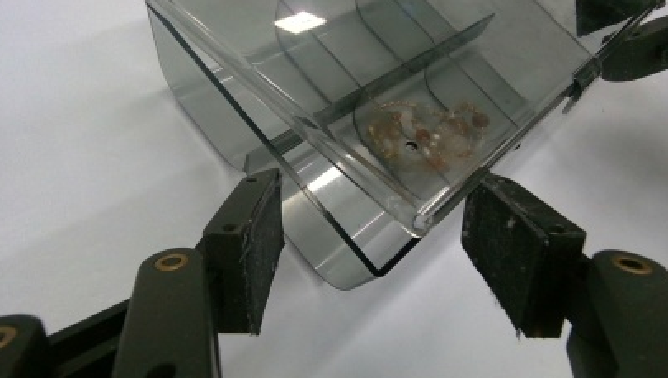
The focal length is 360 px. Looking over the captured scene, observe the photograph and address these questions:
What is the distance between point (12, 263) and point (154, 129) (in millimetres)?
67

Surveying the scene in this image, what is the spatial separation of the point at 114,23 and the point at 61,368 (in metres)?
0.162

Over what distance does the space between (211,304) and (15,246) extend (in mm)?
101

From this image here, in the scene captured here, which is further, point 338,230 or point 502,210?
point 338,230

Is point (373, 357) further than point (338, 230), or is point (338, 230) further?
point (373, 357)

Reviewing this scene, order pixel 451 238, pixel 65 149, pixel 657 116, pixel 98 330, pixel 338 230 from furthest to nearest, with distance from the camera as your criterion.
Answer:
pixel 657 116 → pixel 451 238 → pixel 65 149 → pixel 338 230 → pixel 98 330

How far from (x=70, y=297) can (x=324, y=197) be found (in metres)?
0.099

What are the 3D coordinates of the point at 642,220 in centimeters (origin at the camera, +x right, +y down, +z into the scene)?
(19.1, 1.9, 21.7)

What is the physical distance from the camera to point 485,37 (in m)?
0.219

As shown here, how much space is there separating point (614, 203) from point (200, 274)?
0.247 m

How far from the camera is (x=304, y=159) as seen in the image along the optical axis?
0.539 ft

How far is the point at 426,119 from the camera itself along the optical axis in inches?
7.44

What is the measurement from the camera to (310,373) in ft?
0.428

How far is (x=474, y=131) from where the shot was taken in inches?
7.53

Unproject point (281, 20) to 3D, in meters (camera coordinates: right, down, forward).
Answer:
(-0.027, -0.088, 0.187)

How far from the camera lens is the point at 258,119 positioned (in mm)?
166

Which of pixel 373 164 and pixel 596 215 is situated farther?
pixel 596 215

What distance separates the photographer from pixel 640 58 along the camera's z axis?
6.15 inches

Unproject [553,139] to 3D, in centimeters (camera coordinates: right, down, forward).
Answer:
(13.9, -3.1, 22.4)

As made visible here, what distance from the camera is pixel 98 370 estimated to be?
0.063m

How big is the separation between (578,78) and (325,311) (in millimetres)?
157

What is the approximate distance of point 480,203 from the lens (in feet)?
0.259

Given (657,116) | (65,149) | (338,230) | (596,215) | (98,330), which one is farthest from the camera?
(657,116)
